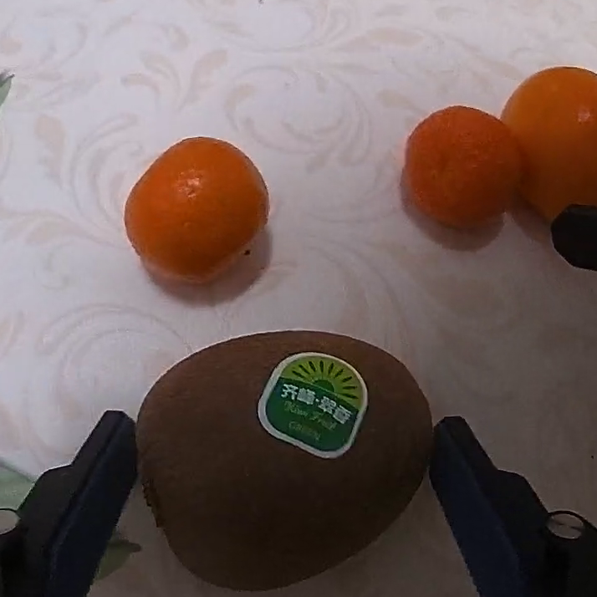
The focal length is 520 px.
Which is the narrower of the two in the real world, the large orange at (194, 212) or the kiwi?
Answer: the large orange
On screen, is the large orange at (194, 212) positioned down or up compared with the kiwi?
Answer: up
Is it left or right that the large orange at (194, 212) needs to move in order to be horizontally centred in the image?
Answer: right
